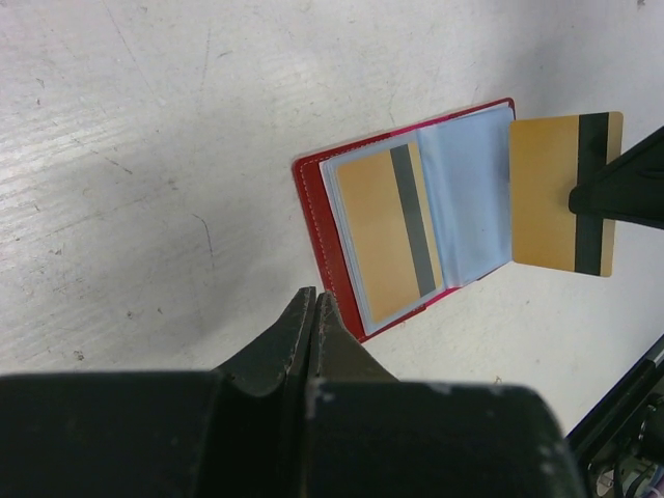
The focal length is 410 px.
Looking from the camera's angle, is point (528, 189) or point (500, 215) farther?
point (500, 215)

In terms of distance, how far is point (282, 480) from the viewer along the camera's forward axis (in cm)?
7.1

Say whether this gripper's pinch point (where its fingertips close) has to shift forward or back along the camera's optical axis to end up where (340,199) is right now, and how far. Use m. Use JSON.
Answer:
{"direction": "forward", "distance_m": 0.049}

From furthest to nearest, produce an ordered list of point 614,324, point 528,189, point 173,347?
point 614,324, point 528,189, point 173,347

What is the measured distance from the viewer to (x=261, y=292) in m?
0.194

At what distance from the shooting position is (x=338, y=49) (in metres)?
0.197

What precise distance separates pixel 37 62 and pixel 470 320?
10.16 inches

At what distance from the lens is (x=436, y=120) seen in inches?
9.08

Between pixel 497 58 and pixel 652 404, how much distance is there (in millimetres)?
370

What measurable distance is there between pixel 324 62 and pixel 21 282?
157 millimetres

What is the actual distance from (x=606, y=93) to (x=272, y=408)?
0.371 m

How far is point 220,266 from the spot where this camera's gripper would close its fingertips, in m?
0.057

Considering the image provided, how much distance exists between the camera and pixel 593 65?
297 mm

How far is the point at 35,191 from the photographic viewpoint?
5.75 inches

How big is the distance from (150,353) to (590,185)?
21.9 cm

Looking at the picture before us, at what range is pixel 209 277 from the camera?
0.594ft

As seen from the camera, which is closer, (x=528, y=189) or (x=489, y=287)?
(x=528, y=189)

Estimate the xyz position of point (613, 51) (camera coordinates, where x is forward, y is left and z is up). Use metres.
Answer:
(0.307, -0.216, 0.154)

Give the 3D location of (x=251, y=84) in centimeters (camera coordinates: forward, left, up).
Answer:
(17.9, 3.4, 7.4)

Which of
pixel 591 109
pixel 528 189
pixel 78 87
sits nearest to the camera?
pixel 78 87

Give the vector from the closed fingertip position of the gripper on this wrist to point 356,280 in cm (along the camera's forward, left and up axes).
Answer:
(6.0, -1.9, 0.3)

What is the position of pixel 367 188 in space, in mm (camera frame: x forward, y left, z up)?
(206, -19, 33)

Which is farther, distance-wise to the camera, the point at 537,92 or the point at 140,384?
the point at 537,92

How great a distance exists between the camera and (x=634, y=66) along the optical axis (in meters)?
0.324

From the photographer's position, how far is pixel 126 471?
2.9cm

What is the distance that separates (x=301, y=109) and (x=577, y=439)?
0.372 m

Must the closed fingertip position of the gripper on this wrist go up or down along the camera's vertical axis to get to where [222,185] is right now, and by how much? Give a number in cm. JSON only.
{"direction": "up", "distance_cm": 4.7}
